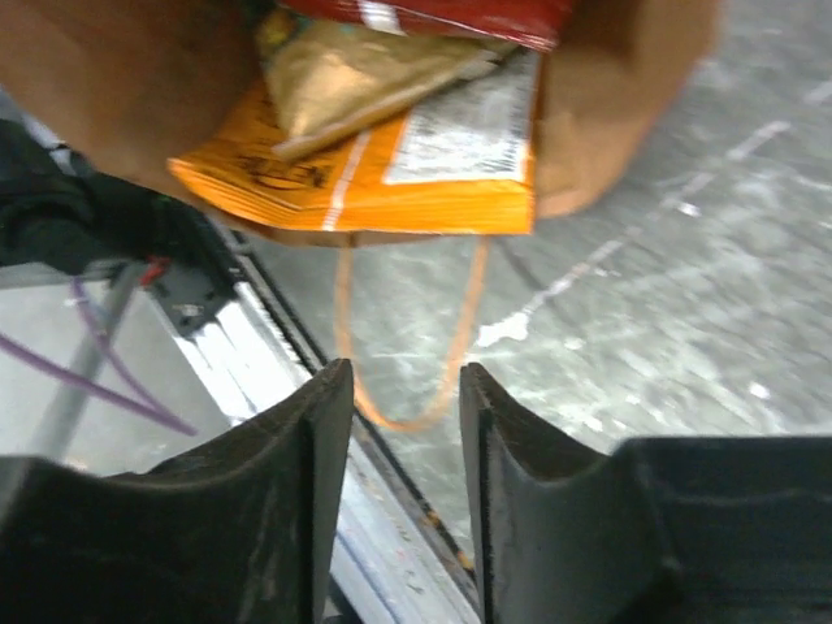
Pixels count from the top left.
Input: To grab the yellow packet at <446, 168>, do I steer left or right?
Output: That's right.
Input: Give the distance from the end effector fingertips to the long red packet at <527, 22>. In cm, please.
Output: Around 12.1 cm to the long red packet at <527, 22>.
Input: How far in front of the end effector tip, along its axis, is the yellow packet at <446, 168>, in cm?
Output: About 11.1 cm along the axis.
